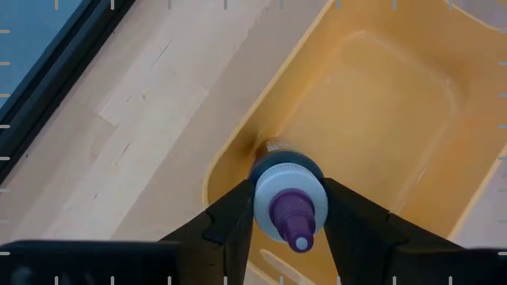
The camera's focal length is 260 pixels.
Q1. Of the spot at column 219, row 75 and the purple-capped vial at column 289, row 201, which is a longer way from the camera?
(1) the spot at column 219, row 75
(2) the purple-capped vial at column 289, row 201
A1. (1)

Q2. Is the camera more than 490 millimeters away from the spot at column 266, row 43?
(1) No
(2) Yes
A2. (1)

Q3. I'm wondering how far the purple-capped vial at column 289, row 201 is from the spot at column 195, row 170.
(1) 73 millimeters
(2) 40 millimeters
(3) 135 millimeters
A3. (3)

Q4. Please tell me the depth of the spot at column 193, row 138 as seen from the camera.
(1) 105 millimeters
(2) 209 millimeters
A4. (2)

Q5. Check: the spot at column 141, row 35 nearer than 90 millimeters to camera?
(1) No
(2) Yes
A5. (1)

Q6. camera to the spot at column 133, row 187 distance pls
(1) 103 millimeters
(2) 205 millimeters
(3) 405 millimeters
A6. (2)

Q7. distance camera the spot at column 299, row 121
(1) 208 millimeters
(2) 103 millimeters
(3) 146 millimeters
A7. (1)

